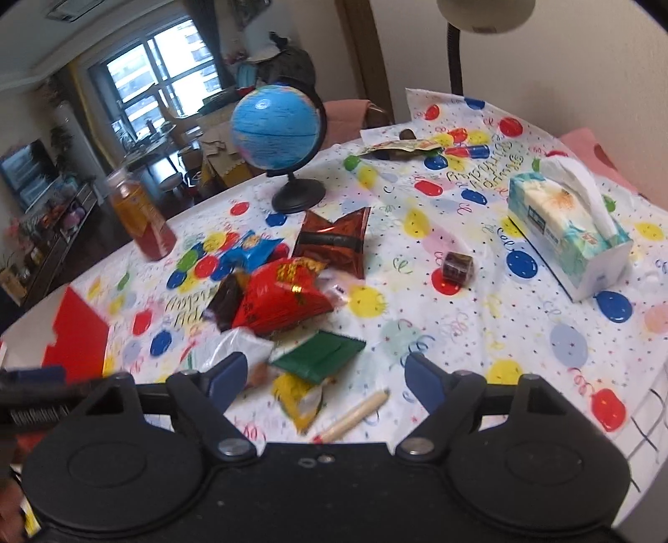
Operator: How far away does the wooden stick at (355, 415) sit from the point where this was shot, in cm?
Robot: I'd say 25.3 centimetres.
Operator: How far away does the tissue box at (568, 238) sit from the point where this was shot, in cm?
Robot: I'd say 24.4 centimetres.
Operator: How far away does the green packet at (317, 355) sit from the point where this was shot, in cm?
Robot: I'd say 27.5 centimetres.
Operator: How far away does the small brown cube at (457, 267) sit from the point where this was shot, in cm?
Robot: I'd say 31.1 centimetres.
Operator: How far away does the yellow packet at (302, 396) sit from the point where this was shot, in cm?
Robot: I'd say 25.3 centimetres.
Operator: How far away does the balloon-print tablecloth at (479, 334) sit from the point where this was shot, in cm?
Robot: I'd say 27.8 centimetres.
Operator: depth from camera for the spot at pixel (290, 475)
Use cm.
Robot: Its depth is about 4.9 centimetres.
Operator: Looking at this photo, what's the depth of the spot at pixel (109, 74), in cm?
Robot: I'd estimate 302.5 centimetres.
